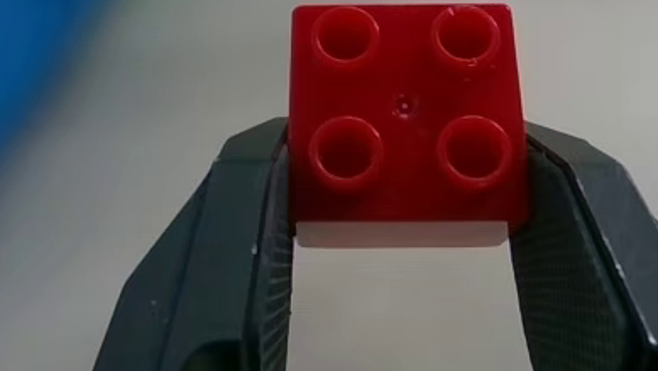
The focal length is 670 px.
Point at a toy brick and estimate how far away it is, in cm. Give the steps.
Position in the image: (406, 117)
Edges: (290, 115), (523, 115)
Size in pixels = 523 - 290 = 233 px
True size ~ 3.2 cm
Distance from the camera = focal length * true size / size in pixels = 670 * 3.2 / 233 = 9.2 cm
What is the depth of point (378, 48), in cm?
9.5
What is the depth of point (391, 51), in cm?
9.5
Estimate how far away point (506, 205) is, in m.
0.086
